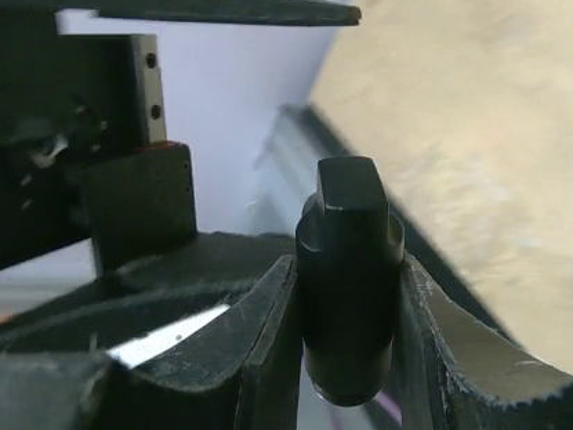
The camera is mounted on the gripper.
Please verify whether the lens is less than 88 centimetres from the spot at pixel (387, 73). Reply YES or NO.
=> YES.
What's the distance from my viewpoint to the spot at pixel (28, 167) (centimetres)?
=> Roughly 19 centimetres.
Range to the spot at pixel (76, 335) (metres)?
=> Roughly 0.18 metres.
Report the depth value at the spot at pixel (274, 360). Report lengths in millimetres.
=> Roughly 85 millimetres.
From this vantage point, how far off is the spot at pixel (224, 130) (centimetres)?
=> Roughly 68 centimetres.
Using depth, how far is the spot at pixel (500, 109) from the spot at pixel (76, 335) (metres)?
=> Roughly 0.34 metres.
